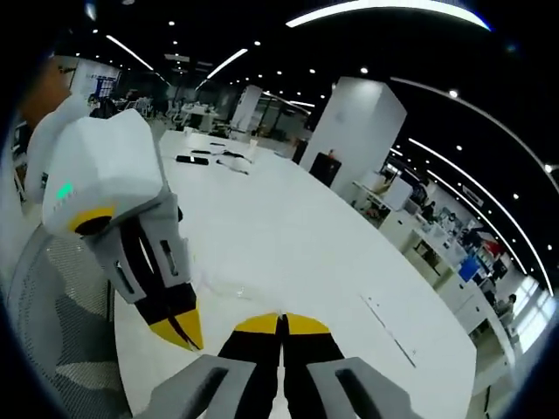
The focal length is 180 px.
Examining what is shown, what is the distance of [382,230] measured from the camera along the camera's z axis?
6.946 ft

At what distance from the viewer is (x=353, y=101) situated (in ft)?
7.211

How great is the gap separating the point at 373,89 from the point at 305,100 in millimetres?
3449

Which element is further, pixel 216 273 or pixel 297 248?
pixel 297 248

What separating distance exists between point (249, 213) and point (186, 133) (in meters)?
1.025

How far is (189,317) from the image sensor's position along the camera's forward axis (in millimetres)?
120

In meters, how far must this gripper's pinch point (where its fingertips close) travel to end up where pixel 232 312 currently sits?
0.223

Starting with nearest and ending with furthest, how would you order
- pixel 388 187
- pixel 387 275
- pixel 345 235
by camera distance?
pixel 387 275 < pixel 345 235 < pixel 388 187

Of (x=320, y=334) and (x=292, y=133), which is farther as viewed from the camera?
(x=292, y=133)

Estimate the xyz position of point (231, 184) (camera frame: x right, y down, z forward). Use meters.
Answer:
(-0.199, -0.159, 0.734)

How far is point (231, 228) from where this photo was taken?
1.649 ft

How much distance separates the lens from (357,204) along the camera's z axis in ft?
9.196

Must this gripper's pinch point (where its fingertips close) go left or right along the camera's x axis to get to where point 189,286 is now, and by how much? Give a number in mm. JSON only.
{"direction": "left", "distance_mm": 80}

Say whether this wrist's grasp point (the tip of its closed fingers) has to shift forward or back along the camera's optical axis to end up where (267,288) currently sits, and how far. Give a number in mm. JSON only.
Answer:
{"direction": "forward", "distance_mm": 251}

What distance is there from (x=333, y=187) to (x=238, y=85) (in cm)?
486.0

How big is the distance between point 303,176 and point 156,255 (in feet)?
4.310

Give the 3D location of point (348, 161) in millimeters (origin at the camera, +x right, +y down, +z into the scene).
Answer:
(970, -887, 2406)

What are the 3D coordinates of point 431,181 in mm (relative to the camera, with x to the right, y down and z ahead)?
(4770, -1323, 4234)

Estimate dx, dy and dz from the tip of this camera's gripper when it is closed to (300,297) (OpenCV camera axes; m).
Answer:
(0.034, 0.112, 0.264)

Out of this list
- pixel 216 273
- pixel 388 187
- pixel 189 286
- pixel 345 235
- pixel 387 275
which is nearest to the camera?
pixel 189 286

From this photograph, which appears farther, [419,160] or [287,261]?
[419,160]

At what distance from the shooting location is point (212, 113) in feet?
13.675

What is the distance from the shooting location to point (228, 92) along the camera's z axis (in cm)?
465.5

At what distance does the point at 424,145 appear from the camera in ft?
10.315

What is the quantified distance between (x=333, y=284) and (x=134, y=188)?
49.6cm

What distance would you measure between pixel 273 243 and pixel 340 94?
3.003m

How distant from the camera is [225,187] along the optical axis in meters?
0.692
